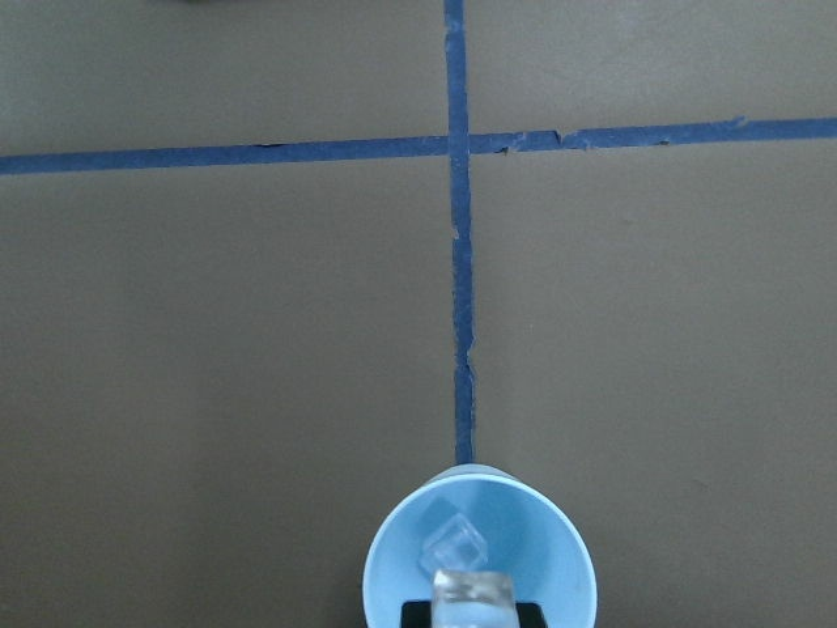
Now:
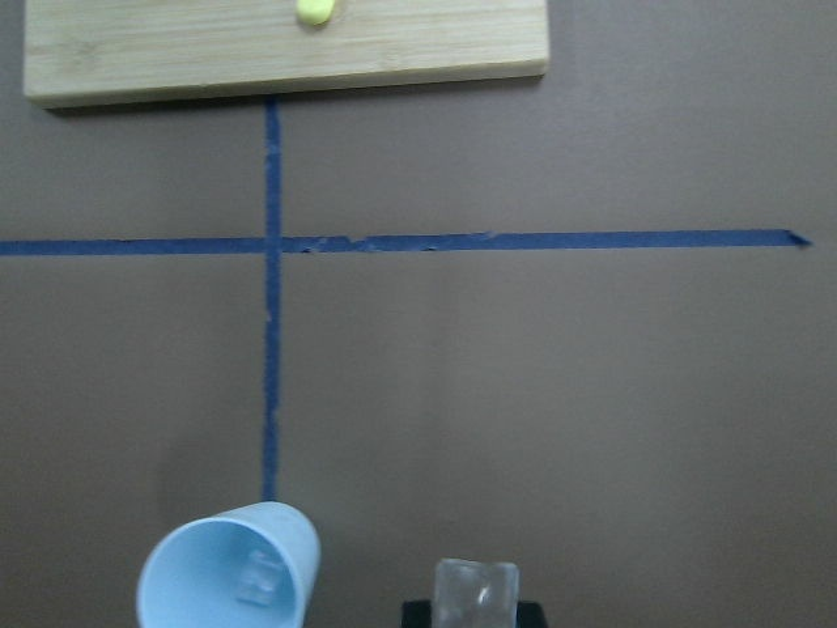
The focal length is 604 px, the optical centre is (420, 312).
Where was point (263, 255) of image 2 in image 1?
[447, 158]
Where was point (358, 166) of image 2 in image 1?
[565, 43]
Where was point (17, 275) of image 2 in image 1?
[138, 191]
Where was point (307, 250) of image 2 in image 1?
[504, 149]
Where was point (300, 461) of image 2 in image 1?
[504, 413]
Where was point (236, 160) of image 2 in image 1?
[407, 41]
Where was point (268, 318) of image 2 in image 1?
[456, 236]
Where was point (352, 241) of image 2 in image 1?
[561, 136]
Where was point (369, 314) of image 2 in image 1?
[587, 227]
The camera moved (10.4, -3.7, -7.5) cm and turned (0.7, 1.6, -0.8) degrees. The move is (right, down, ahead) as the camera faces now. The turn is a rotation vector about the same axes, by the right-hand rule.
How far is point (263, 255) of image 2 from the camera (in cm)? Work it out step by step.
Match in image 1: (447, 158)
Lens distortion: small
Without the rotation = (447, 158) rotated by (-0.7, -1.6, 0.8) degrees = (432, 166)
Shift in x = 432 − 263 = 169 px
Pixels from centre = 432 − 420 = 12 px
Depth = (focal length × move right − pixels from centre × move ahead) / shift = (604 × 10.4 − 12 × (-7.5)) / 169 = (6281.6 − (-90)) / 169 = 6371.6 / 169 = 37.7 cm
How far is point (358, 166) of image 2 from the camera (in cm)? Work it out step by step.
Match in image 1: (565, 43)
Lens distortion: small
Without the rotation = (565, 43) rotated by (-0.7, -1.6, 0.8) degrees = (550, 55)
Shift in x = 550 − 358 = 192 px
Pixels from centre = 550 − 420 = 130 px
Depth = (focal length × move right − pixels from centre × move ahead) / shift = (604 × 10.4 − 130 × (-7.5)) / 192 = (6281.6 − (-975)) / 192 = 7256.6 / 192 = 37.8 cm
